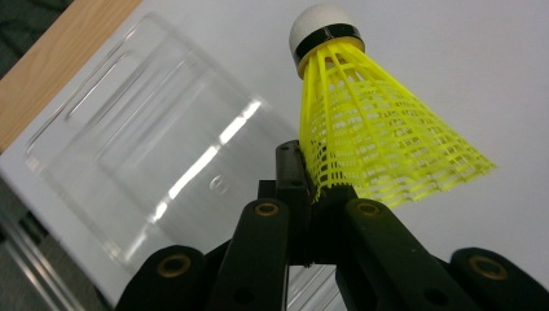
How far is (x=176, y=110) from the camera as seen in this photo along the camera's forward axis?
29.4cm

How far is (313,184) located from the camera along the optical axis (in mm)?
91

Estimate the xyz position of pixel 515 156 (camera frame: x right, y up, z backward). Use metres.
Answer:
(0.222, -0.001, -0.254)

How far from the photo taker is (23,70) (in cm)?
32.7

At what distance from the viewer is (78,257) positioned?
11.35 inches

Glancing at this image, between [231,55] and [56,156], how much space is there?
0.726 feet

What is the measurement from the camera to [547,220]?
9.66 inches

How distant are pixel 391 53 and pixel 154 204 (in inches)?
11.10

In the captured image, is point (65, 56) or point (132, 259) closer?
point (132, 259)

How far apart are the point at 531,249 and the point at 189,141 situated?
12.98 inches

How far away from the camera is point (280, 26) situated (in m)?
0.293

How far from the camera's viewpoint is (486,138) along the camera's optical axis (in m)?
0.258

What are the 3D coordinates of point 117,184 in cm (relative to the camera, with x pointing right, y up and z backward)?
(-16.3, -3.1, -29.2)

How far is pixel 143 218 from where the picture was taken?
0.285m

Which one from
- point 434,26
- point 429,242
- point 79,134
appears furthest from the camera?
point 79,134

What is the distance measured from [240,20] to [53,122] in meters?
0.237

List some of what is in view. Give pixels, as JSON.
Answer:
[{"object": "mesh skirt", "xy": [387, 143]}]

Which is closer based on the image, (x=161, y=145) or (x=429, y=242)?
(x=429, y=242)
